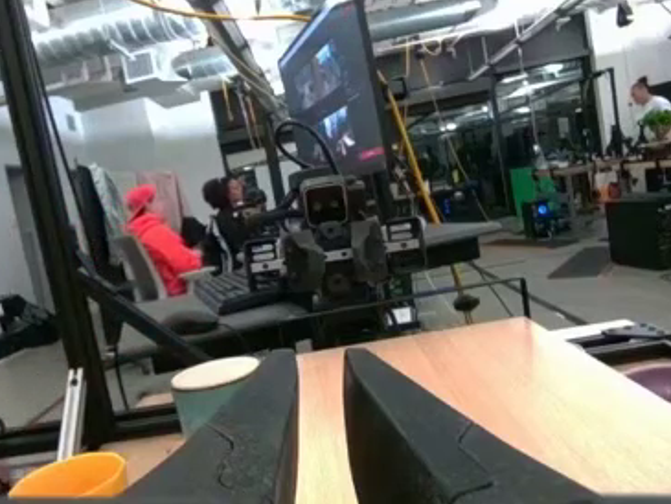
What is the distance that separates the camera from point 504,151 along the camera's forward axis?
225.83 inches

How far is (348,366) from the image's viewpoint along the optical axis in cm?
10.4

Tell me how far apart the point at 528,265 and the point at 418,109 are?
1721 millimetres

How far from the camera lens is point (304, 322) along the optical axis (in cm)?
111.1

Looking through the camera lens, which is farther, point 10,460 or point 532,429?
point 10,460

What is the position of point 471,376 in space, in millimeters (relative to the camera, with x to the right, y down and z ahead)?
(83, 77, 379)

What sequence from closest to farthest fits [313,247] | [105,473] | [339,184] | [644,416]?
1. [644,416]
2. [105,473]
3. [313,247]
4. [339,184]

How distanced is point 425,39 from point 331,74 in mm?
4628

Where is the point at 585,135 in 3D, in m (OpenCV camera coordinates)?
(2.193, -1.030, 5.615)

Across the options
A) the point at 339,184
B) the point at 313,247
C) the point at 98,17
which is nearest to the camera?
the point at 313,247

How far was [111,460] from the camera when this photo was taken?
46.4 centimetres

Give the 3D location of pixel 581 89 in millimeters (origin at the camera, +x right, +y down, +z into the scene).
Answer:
(2138, -1424, 5563)

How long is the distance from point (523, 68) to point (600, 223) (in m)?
1.557

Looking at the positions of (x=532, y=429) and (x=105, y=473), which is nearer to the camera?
(x=532, y=429)

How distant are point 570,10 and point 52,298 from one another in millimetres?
5688

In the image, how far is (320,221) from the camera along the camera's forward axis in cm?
65.6

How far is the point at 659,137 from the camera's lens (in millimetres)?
4949

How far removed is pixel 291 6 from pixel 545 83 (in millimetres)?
2434

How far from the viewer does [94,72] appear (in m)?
5.074

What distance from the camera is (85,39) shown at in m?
4.552

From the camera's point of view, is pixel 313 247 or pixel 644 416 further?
pixel 313 247

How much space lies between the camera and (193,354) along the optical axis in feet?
2.481

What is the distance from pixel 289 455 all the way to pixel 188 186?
5392 millimetres
